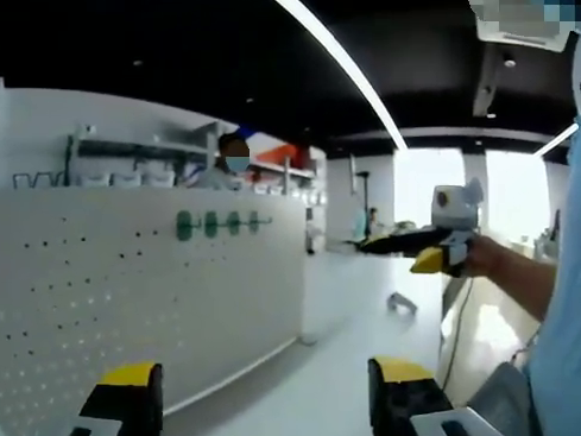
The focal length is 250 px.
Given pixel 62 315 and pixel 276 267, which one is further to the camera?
pixel 276 267

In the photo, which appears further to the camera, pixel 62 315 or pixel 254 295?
pixel 254 295

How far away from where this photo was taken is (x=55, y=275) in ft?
0.620

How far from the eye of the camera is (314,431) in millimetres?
286

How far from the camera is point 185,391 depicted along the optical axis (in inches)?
13.00

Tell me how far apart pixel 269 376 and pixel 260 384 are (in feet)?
0.107

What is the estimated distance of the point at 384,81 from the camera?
3.201 meters

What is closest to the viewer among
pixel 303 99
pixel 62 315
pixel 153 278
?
pixel 62 315

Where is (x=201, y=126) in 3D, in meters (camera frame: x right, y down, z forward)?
(-1.124, -1.220, 3.003)

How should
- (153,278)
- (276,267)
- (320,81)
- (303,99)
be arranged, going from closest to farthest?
(153,278), (276,267), (320,81), (303,99)

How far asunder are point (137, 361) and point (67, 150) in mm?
2654

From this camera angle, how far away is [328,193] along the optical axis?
5.585 m

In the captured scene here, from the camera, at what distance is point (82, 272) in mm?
220

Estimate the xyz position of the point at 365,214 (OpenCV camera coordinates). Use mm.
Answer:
(729, -44, 2389)

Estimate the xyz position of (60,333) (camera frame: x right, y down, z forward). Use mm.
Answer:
(-273, 131, 181)

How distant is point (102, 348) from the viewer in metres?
0.228

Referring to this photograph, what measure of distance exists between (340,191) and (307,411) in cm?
531.2

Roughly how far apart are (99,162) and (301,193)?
11.293 ft

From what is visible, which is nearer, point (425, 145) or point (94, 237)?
point (94, 237)

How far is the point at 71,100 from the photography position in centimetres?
170.2

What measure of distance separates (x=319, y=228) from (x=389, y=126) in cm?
237.9

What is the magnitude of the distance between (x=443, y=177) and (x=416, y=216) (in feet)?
3.547

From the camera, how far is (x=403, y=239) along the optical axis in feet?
1.159
